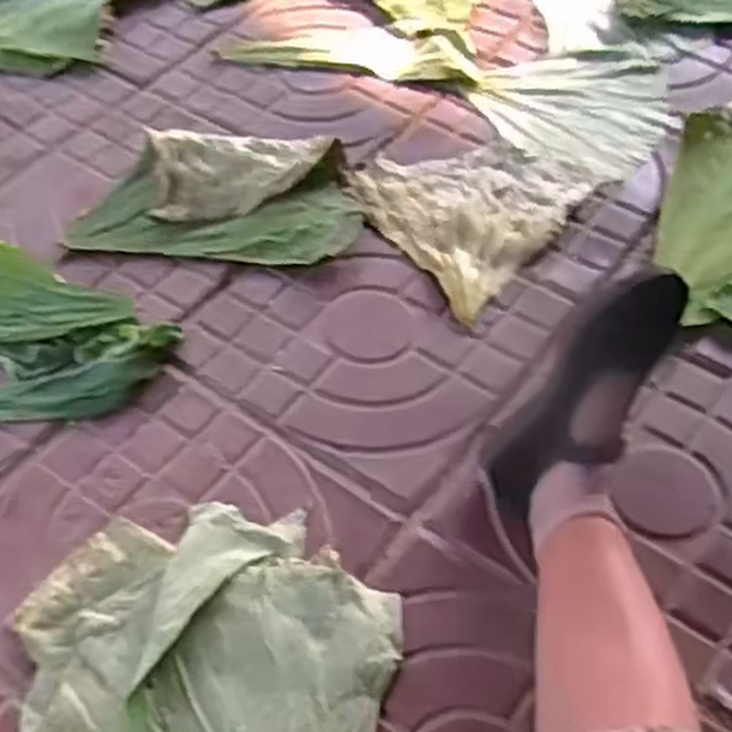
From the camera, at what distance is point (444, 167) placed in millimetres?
1091

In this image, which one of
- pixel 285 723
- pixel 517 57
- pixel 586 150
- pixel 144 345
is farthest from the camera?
pixel 517 57

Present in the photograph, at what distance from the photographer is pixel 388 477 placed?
84.0 cm

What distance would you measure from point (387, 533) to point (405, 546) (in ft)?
0.06

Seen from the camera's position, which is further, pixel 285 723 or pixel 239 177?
pixel 239 177

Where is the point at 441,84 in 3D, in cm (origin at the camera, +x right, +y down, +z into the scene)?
(9.1, -34.6, 119.3)

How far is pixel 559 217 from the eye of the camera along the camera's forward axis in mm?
1045

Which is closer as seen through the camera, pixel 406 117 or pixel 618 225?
pixel 618 225

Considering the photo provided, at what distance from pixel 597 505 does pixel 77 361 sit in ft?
1.61

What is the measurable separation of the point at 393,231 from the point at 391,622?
1.492 ft

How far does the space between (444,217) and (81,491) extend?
485 mm

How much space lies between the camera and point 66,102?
114.8cm

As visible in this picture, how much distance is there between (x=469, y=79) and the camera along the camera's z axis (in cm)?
119.4

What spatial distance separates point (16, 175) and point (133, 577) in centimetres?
54.3

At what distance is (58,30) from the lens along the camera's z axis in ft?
3.95

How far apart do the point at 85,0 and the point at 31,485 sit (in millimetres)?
716

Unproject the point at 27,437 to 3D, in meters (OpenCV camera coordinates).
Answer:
(-0.306, 0.065, 0.846)

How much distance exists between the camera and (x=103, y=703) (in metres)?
0.69

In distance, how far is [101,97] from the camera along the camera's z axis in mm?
1158

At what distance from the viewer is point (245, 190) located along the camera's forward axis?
1014mm

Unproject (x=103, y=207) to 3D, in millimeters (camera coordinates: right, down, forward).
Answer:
(-277, -168, 998)

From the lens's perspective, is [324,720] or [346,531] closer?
[324,720]

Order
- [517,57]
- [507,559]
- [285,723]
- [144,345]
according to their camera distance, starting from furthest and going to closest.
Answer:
[517,57]
[144,345]
[507,559]
[285,723]
